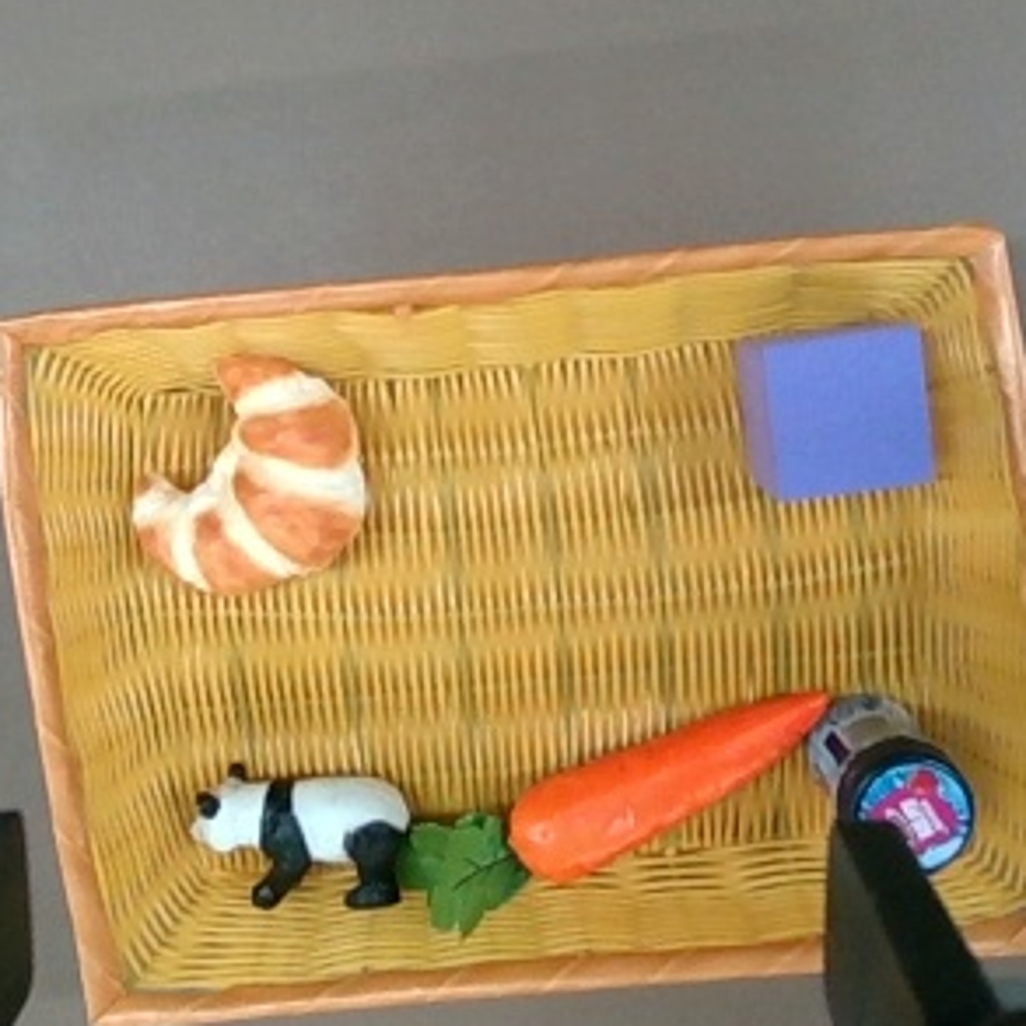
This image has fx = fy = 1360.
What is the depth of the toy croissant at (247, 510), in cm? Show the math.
Physical size ≈ 9.6 cm
Edges: (200, 586), (328, 385)
Size in the image = √((328 − 200)² + (586 − 385)²) = 238 px
Depth = focal length × physical size / size in the image = 1360 × 9.6 / 238 = 54.9 cm
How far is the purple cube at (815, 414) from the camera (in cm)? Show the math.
Physical size ≈ 7.0 cm
Edges: (743, 424), (927, 401)
Size in the image = √((927 − 743)² + (424 − 401)²) = 185 px
Depth = focal length × physical size / size in the image = 1360 × 7.0 / 185 = 51.5 cm
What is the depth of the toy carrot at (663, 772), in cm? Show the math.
Physical size ≈ 13.5 cm
Edges: (519, 853), (807, 693)
Size in the image = √((807 − 519)² + (853 − 693)²) = 329 px
Depth = focal length × physical size / size in the image = 1360 × 13.5 / 329 = 55.8 cm
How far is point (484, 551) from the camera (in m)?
0.58
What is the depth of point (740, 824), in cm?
58.0
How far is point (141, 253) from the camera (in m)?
0.59
